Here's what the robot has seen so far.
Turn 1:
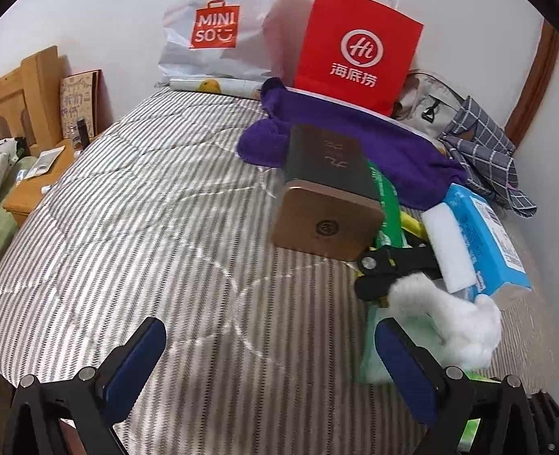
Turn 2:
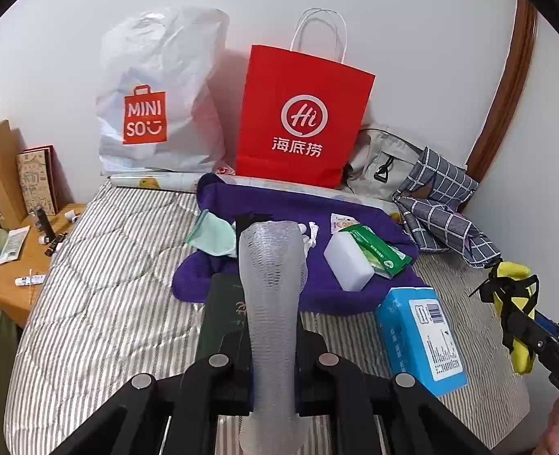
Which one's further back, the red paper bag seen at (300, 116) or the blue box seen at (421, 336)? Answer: The red paper bag
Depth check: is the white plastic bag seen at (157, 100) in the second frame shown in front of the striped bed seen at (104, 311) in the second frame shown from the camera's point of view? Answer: No
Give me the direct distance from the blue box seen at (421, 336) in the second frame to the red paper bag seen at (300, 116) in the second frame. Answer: 40.3 centimeters
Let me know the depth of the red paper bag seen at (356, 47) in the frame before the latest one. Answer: 38.8 centimeters
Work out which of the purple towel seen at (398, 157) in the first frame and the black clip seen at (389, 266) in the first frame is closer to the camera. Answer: The black clip
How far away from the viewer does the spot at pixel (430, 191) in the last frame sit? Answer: 50.7 centimeters
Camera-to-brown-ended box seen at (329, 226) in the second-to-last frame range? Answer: 18.7 centimeters
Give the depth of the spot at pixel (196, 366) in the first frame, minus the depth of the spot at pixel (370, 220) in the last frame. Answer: -33.2 centimeters
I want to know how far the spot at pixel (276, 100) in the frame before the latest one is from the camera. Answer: 36.9 centimeters
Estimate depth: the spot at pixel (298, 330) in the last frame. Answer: 9.4 centimeters
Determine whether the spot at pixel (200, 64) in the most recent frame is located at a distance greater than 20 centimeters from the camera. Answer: Yes
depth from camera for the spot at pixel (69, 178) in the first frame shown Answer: 21.5 centimeters
